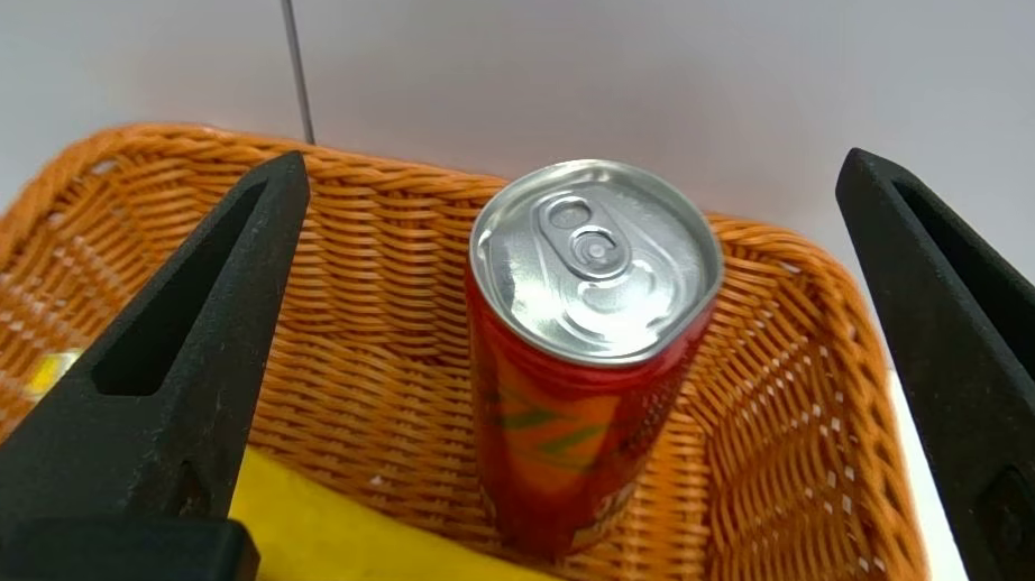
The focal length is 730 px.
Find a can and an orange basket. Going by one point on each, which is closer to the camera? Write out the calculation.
Can: at (594, 255), depth ≈ 16.8 cm
Orange basket: at (768, 510), depth ≈ 24.7 cm
Compare the depths: 16.8 < 24.7
Answer: can
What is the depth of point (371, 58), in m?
0.250
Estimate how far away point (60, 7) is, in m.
0.254
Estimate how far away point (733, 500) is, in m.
0.264
